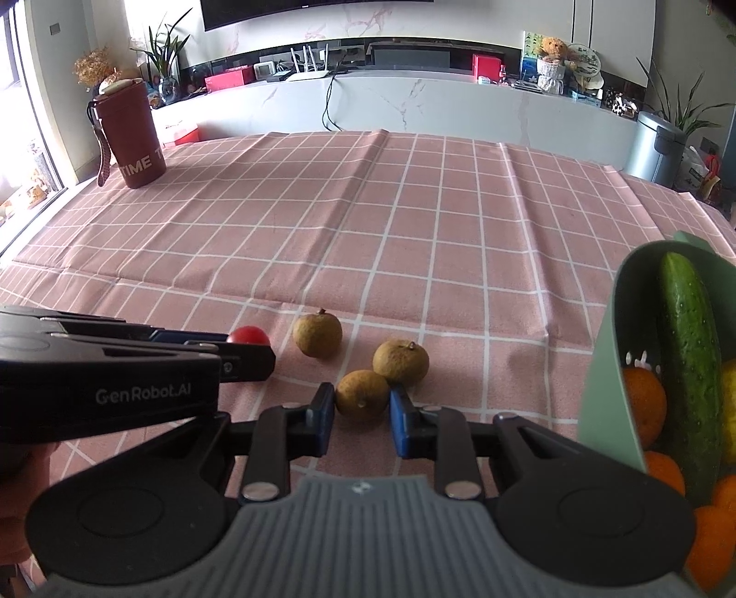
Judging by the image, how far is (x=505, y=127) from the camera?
4.364ft

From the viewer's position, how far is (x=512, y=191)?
317 millimetres

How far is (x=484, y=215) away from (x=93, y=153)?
2.87 metres

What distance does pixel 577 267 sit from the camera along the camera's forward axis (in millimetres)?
237

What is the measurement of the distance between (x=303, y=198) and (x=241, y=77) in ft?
5.75

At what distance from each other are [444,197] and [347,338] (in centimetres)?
18.6

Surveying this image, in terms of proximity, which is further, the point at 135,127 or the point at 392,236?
the point at 135,127

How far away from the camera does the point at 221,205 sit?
1.081 feet

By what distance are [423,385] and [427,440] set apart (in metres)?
0.09

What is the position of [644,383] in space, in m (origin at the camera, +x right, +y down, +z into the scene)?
(0.130, 0.034, 0.117)

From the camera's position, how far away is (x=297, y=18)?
1.29 m

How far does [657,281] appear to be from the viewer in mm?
131

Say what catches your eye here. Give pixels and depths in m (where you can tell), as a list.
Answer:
- white counter [460,105]: 1.309 m
- cucumber [690,359]
- tomato [248,335]
- metal bin [657,147]
- green bowl [606,368]: 0.094 m
- dark red tumbler marked TIME [136,138]: 0.360 m

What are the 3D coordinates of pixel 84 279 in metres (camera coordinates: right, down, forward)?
(-0.285, -0.031, 0.266)

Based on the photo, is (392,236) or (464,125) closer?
(392,236)

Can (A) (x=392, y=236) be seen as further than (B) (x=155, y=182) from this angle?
No

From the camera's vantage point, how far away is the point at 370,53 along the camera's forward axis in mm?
1431

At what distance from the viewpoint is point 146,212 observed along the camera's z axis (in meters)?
0.34
